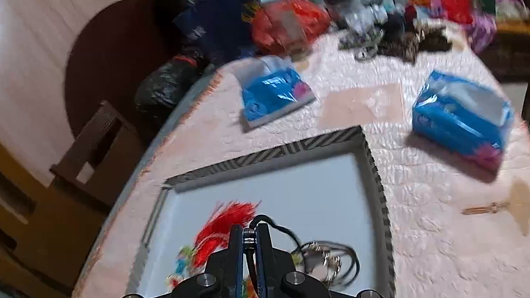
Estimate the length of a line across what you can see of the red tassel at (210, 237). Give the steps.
Real size ≈ 10.0 cm
Opposite edges: (193, 256), (243, 203)
Apparent size = √((243 − 193)² + (256 − 203)²) = 73 px
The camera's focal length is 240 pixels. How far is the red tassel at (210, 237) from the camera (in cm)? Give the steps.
Distance = focal length × real size ÷ apparent size = 240 × 10.0 ÷ 73 = 32.9 cm
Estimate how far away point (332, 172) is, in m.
0.287
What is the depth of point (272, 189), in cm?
32.0
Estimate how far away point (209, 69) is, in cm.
88.0
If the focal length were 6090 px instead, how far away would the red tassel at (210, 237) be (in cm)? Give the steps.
Distance = focal length × real size ÷ apparent size = 6090 × 10.0 ÷ 73 = 834.2 cm
